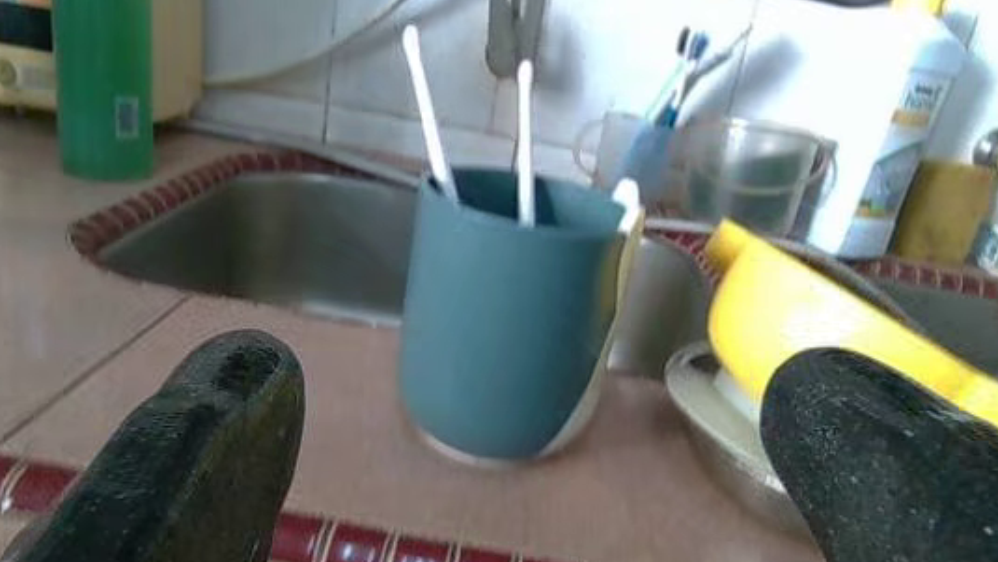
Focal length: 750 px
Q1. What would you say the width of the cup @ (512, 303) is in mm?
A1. 72 millimeters

